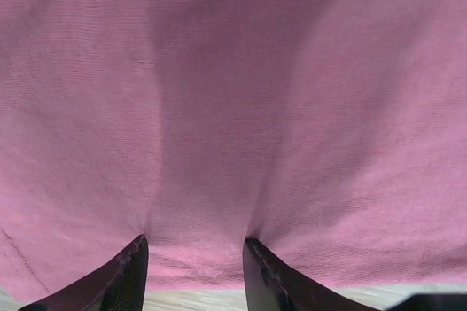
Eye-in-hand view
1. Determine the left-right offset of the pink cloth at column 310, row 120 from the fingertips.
34 millimetres right or so.
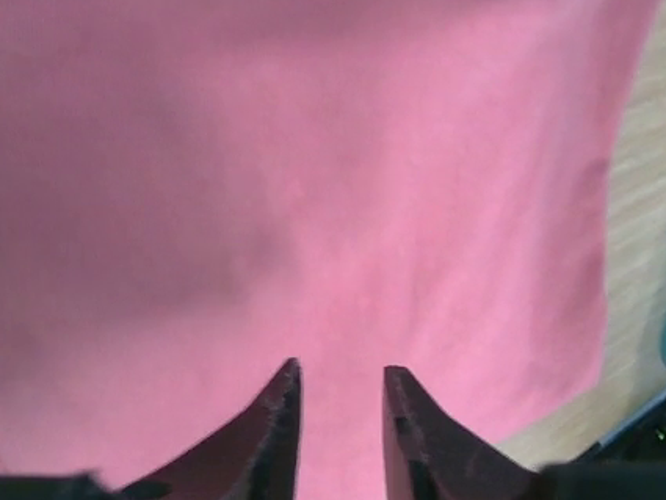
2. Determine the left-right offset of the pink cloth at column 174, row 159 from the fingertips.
38 millimetres left or so.
